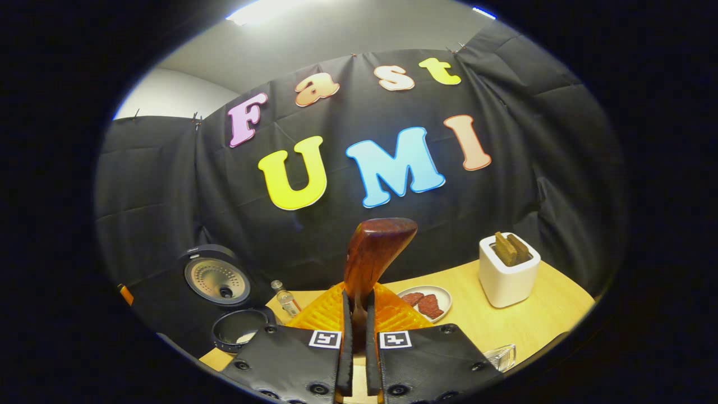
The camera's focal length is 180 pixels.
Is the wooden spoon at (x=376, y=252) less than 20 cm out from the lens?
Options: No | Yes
Yes
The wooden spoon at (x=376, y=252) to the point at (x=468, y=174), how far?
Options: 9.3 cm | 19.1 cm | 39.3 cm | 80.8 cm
80.8 cm
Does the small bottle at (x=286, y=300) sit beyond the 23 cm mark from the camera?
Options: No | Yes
Yes
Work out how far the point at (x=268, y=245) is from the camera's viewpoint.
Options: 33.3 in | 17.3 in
33.3 in
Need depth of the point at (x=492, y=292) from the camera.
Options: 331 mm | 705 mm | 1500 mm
331 mm
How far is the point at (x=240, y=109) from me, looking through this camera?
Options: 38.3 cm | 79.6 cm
79.6 cm
